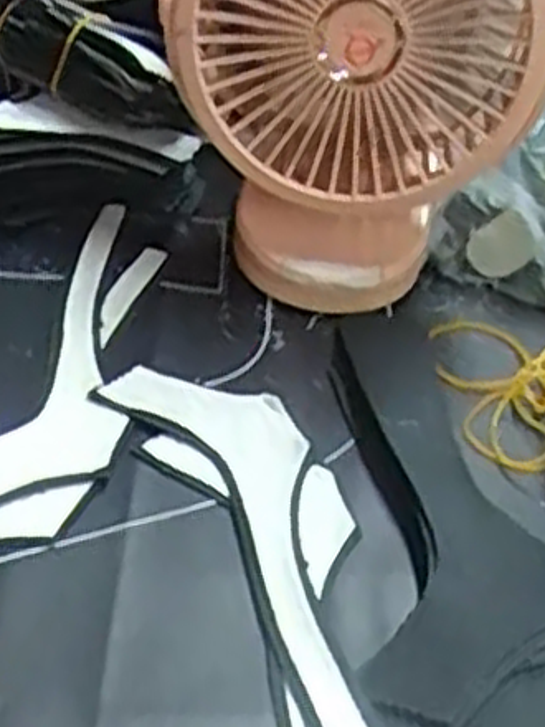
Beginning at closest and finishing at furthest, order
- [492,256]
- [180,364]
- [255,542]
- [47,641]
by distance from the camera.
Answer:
[47,641], [255,542], [180,364], [492,256]

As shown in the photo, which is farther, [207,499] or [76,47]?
[76,47]

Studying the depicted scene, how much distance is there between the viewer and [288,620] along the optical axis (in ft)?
1.092

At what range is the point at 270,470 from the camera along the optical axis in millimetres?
381

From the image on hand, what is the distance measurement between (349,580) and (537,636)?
6.1 centimetres

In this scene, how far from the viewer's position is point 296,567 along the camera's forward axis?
348mm

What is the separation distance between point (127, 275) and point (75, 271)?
22 mm

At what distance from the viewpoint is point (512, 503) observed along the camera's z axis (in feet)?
1.255

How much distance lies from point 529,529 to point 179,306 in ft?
0.549

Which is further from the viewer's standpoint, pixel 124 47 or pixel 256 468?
pixel 124 47

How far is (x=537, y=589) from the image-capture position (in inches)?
13.43

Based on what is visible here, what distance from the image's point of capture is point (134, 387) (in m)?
0.401

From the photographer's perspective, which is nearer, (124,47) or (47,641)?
(47,641)

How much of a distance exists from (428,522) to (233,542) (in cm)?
6.2

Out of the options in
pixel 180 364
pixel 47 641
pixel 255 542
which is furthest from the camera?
pixel 180 364

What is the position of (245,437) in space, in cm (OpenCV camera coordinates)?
(-1.0, 2.6, 39.3)

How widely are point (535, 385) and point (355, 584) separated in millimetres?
118

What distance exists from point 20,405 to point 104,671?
115 millimetres

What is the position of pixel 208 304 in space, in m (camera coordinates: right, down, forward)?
(-0.026, -0.023, 0.457)

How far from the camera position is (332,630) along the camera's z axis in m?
0.330

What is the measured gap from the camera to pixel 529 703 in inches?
12.21

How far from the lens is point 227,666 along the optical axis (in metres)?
0.319

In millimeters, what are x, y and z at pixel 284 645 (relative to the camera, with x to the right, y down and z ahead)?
(4, 83, 327)
